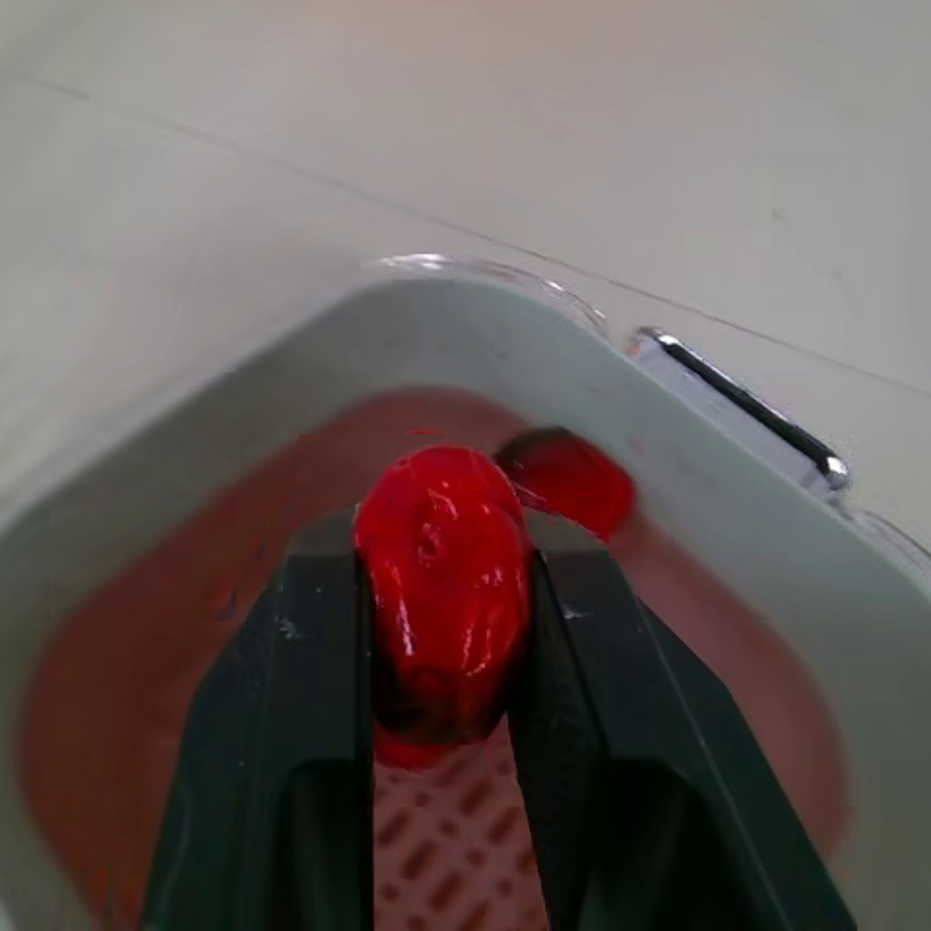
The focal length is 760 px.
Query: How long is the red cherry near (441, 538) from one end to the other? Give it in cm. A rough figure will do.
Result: 3cm
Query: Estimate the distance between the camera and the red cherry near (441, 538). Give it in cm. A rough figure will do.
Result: 8cm
